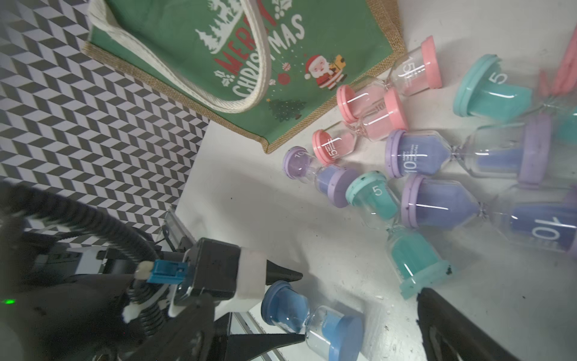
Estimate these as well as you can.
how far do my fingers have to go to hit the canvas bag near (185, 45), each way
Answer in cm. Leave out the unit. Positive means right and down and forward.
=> -12, -12, 17
